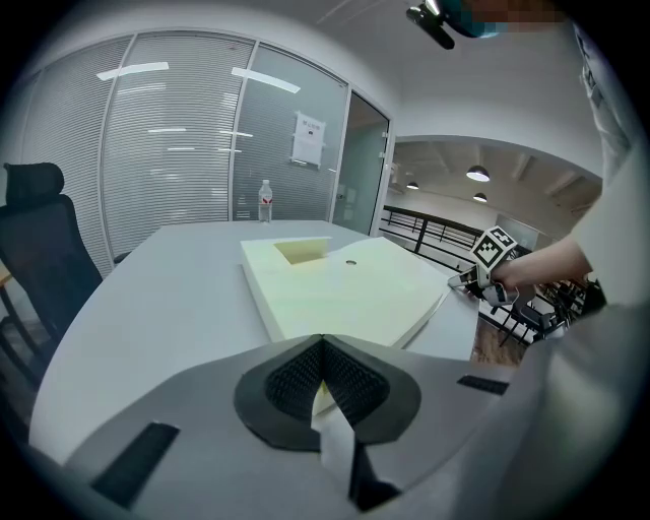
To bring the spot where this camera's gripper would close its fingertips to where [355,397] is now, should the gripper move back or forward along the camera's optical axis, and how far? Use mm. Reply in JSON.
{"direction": "back", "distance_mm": 40}

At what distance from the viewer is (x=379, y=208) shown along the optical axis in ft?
7.298

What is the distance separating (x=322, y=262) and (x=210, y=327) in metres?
0.270

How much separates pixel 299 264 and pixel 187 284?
238 millimetres

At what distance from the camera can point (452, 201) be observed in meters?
3.422

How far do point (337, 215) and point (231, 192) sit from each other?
1357 millimetres

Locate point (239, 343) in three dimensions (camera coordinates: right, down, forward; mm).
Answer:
(-95, 94, 151)

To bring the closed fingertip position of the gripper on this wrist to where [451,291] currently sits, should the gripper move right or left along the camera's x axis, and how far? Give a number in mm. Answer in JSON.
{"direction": "right", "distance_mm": 334}

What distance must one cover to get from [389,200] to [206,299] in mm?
5668

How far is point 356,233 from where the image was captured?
84.9 cm

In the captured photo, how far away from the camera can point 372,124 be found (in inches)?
64.65

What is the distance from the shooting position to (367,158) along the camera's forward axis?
1.861m

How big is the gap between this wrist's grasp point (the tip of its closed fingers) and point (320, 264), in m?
0.266

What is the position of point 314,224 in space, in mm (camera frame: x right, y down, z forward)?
(-46, -229, 921)

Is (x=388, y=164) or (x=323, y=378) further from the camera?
(x=388, y=164)

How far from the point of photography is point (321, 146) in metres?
1.341

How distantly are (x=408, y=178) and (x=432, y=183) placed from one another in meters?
0.707

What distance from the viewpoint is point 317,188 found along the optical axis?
5.011 feet

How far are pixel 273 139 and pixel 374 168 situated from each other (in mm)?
1521

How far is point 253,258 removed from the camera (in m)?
0.244

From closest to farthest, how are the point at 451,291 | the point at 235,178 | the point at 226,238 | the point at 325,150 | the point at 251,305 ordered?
the point at 251,305 → the point at 451,291 → the point at 226,238 → the point at 235,178 → the point at 325,150

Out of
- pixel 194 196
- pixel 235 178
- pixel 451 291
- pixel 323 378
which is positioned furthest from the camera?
pixel 235 178

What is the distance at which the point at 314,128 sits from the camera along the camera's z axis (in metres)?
1.211

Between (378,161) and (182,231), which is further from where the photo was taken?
(378,161)

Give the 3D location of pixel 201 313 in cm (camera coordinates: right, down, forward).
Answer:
(-16.8, 7.2, 17.6)

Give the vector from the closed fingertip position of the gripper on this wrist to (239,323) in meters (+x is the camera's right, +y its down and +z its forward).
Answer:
(-0.116, 0.027, 0.069)

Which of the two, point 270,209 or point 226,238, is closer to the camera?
point 226,238
